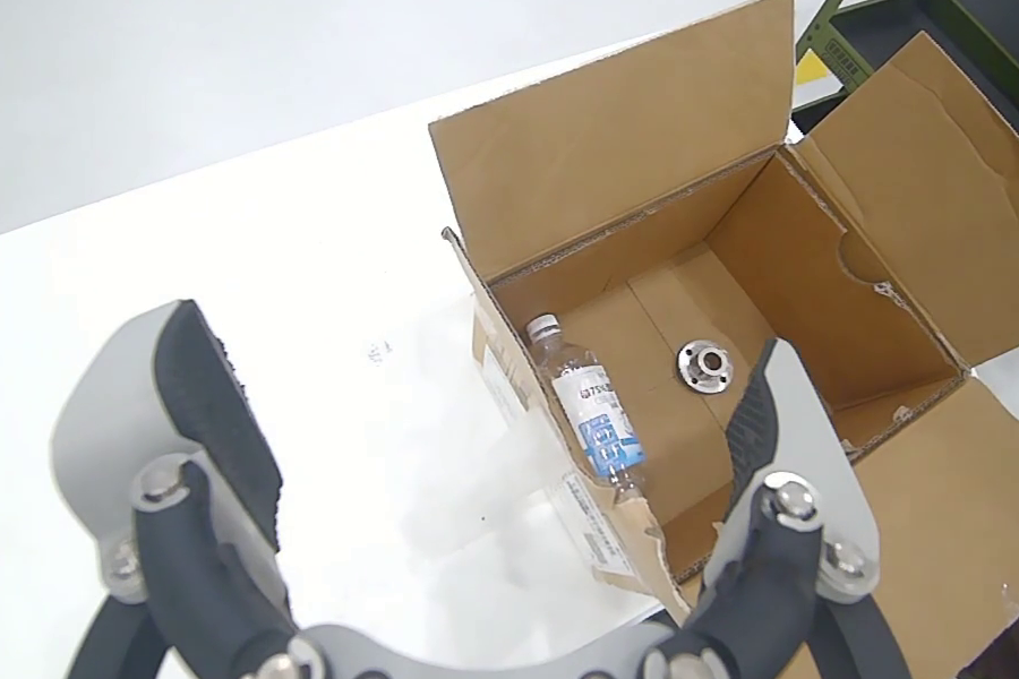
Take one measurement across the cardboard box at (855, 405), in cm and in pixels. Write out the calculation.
Physical size ≈ 43.1 cm
Endpoints: (656, 38), (985, 643)
Apparent size = √((985 - 656)² + (643 - 38)²) = 689 px
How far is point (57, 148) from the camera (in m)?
1.271
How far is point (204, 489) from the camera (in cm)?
8.2
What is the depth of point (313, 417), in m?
0.507
